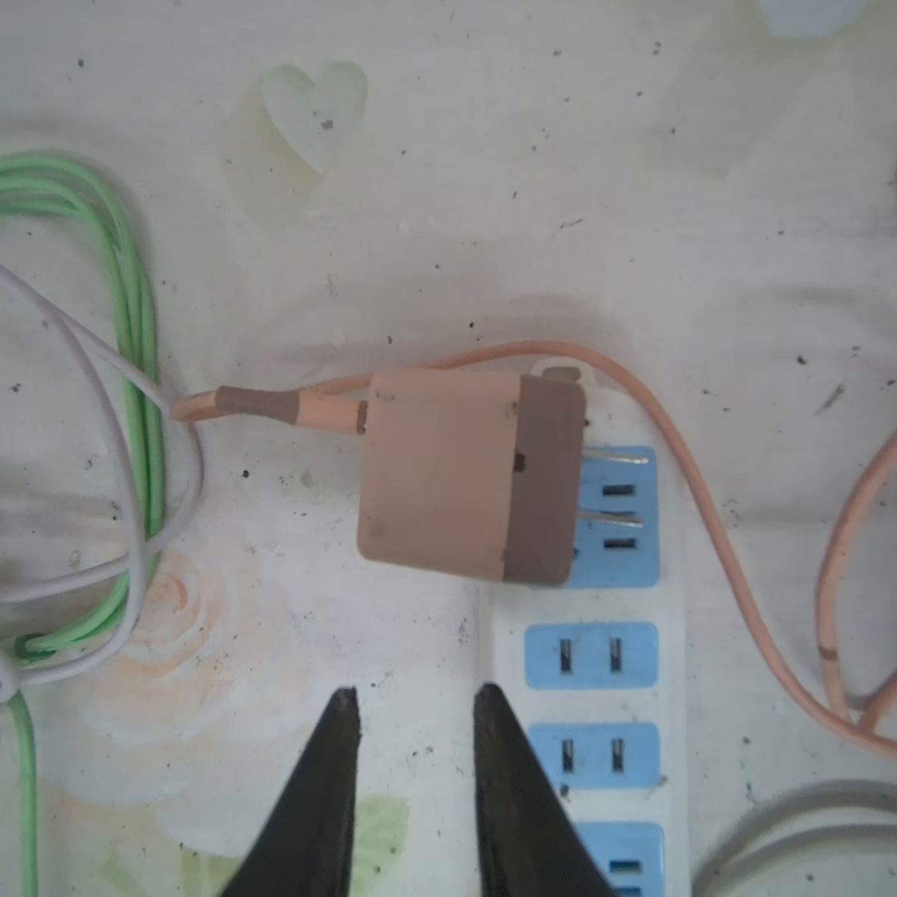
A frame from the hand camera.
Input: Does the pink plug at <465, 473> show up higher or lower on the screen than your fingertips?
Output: higher
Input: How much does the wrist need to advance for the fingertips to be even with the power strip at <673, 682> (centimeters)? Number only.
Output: 2.6
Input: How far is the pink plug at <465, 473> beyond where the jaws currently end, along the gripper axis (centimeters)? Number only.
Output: 2.9
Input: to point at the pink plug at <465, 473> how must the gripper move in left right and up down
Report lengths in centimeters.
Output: right 1.1, up 3.3
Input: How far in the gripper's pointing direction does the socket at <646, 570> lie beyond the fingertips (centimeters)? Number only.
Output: 3.8
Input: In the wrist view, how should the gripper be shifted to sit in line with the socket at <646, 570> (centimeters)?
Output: right 6.0, up 0.0
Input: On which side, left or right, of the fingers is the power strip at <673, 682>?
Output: right
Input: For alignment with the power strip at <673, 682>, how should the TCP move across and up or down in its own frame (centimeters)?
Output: right 6.6, down 2.4
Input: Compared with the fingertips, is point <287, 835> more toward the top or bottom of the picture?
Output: bottom
